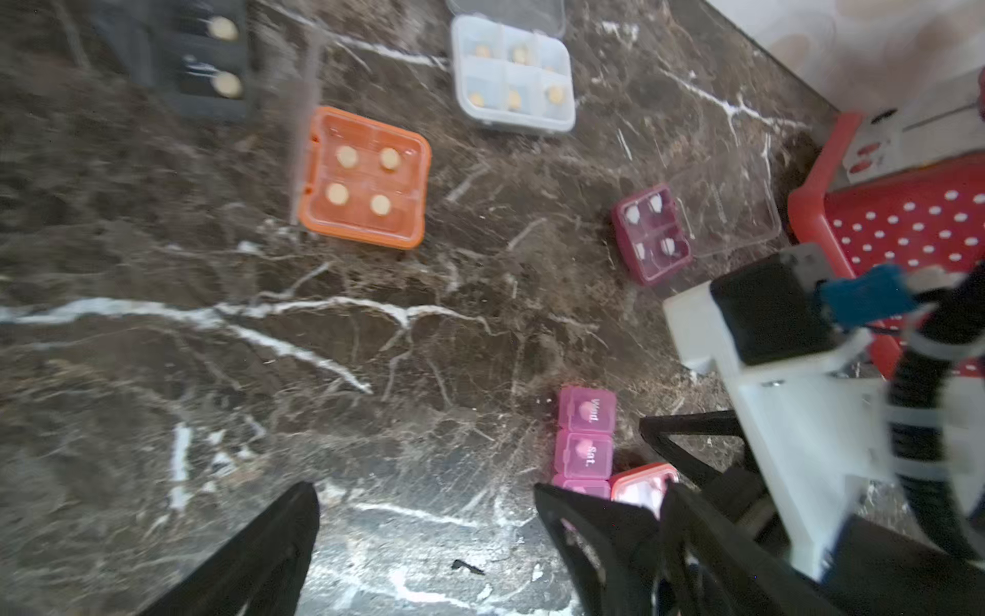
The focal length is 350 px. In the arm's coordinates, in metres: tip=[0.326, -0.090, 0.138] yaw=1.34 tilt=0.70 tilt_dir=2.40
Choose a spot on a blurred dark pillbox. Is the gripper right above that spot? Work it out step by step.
Blurred dark pillbox: at (197, 59)
Going straight down, the gripper lands at: (407, 422)
Gap right in the picture ≈ -0.113 m
Gap up in the picture ≈ 0.177 m
Picture right, in the arm's axes = (cos(yaw), sin(yaw)) = (cos(1.34), sin(1.34)) = (0.229, 0.973)
Picture up, in the arm's axes = (-sin(yaw), cos(yaw)) = (-0.973, 0.229)
Move = gap right * picture right + gap up * picture up = -0.113 * (0.229, 0.973) + 0.177 * (-0.973, 0.229) = (-0.198, -0.069) m
Goal = tip + move = (0.326, -0.090) + (-0.198, -0.069) = (0.128, -0.159) m
Length of the move = sqrt((-0.198)^2 + (-0.069)^2) = 0.210 m
Lined up (within 0.02 m)? 0.210 >= 0.02, so no
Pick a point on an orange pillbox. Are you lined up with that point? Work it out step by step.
Orange pillbox: at (368, 179)
Going straight down, the gripper lands at: (407, 422)
Gap right in the picture ≈ -0.030 m
Gap up in the picture ≈ 0.136 m
Picture right, in the arm's axes = (cos(yaw), sin(yaw)) = (cos(1.34), sin(1.34)) = (0.229, 0.973)
Picture up, in the arm's axes = (-sin(yaw), cos(yaw)) = (-0.973, 0.229)
Move = gap right * picture right + gap up * picture up = -0.030 * (0.229, 0.973) + 0.136 * (-0.973, 0.229) = (-0.139, 0.002) m
Goal = tip + move = (0.326, -0.090) + (-0.139, 0.002) = (0.187, -0.088) m
Length of the move = sqrt((-0.139)^2 + 0.002^2) = 0.139 m
Lined up (within 0.02 m)? 0.139 >= 0.02, so no
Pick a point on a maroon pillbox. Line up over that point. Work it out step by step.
Maroon pillbox: at (650, 234)
Going straight down, the gripper lands at: (407, 422)
Gap right in the picture ≈ 0.200 m
Gap up in the picture ≈ 0.134 m
Picture right, in the arm's axes = (cos(yaw), sin(yaw)) = (cos(1.34), sin(1.34)) = (0.229, 0.973)
Picture up, in the arm's axes = (-sin(yaw), cos(yaw)) = (-0.973, 0.229)
Move = gap right * picture right + gap up * picture up = 0.200 * (0.229, 0.973) + 0.134 * (-0.973, 0.229) = (-0.085, 0.225) m
Goal = tip + move = (0.326, -0.090) + (-0.085, 0.225) = (0.241, 0.135) m
Length of the move = sqrt((-0.085)^2 + 0.225^2) = 0.241 m
Lined up to begin with (within 0.02 m)? 0.241 >= 0.02, so no
